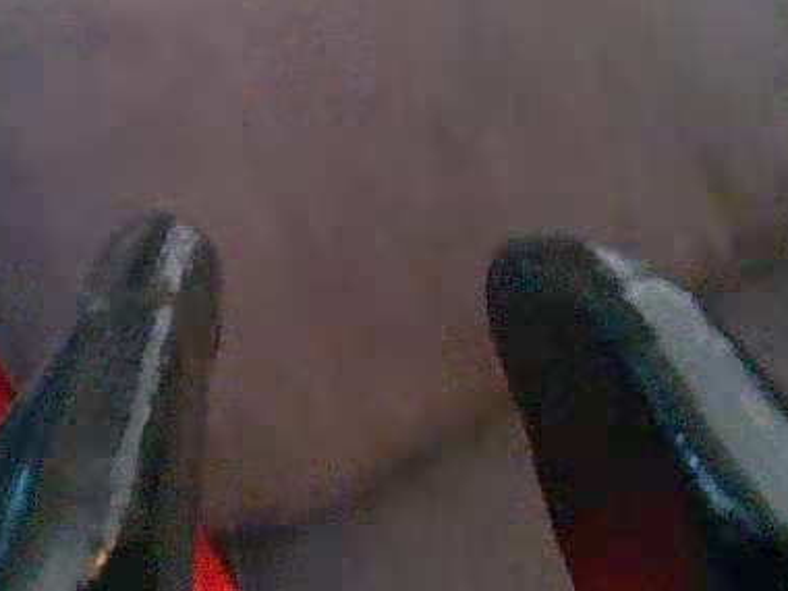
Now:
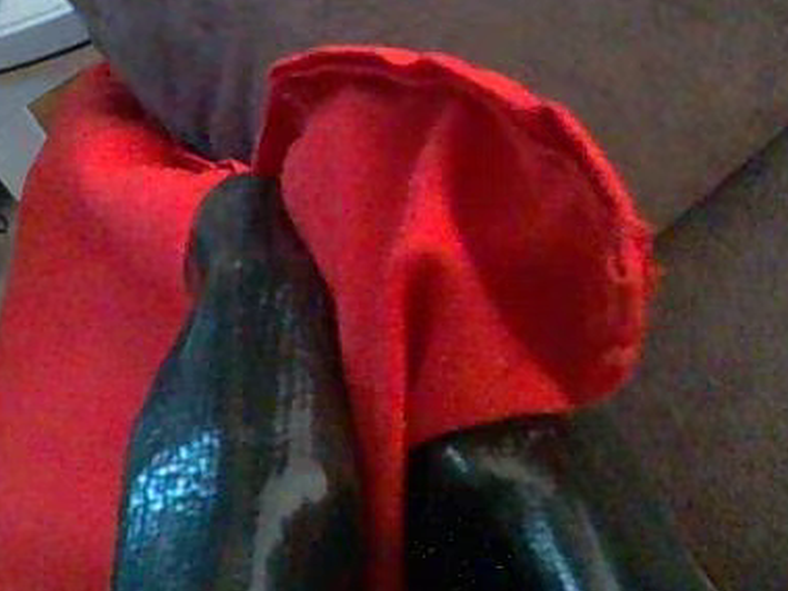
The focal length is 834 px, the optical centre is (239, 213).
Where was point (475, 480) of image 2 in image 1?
on the gripper
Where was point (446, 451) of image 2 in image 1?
on the gripper
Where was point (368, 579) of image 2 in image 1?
on the gripper
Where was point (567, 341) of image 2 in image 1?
on the gripper
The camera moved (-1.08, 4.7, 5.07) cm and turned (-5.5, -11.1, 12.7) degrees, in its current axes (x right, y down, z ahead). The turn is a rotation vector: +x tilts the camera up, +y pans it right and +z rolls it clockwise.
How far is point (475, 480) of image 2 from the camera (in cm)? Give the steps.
Match in image 1: it moves with the camera, so can't triangulate
Estimated depth ≈ 5.6 cm
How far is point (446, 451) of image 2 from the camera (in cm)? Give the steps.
Match in image 1: it moves with the camera, so can't triangulate
Estimated depth ≈ 5.7 cm
